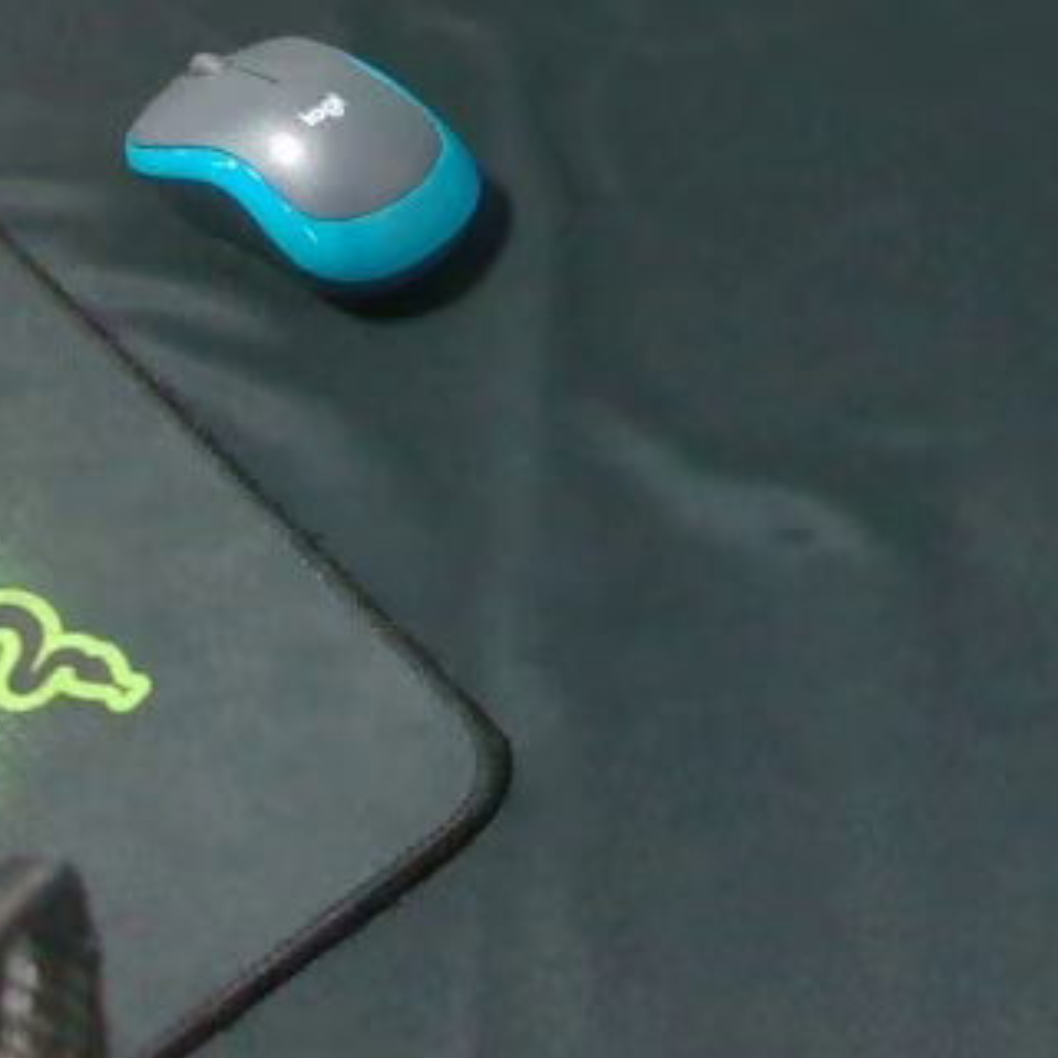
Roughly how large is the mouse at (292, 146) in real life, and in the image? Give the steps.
Physical size ≈ 8.1 cm
Edges: (187, 67), (441, 258)
Size in pixels = sqrt((441 - 187)^2 + (258 - 67)^2) = 318 px
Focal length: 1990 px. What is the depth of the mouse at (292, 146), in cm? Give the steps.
Depth = focal length * physical size / size in pixels = 1990 * 8.1 / 318 = 50.7 cm
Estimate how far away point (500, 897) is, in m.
0.38
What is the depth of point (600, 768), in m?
0.40
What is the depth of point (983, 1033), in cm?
36.3
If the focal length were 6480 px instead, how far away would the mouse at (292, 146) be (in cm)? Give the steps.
Depth = focal length * physical size / size in pixels = 6480 * 8.1 / 318 = 165.1 cm
